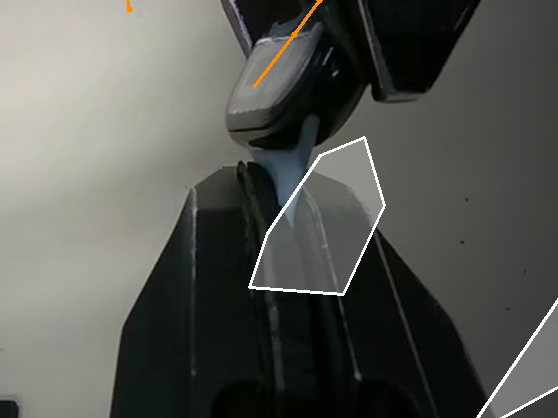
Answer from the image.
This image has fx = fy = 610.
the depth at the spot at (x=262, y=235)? roughly 7.2 centimetres
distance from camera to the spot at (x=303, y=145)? roughly 7.9 centimetres
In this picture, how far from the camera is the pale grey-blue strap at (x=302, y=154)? roughly 8.0 centimetres
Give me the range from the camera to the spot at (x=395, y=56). roughly 6.5 centimetres
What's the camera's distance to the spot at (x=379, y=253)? roughly 7.1 centimetres
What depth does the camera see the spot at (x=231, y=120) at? roughly 8.3 centimetres
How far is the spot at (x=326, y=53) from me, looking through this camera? roughly 7.0 centimetres
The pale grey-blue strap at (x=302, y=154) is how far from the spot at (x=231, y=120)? roughly 1.1 centimetres
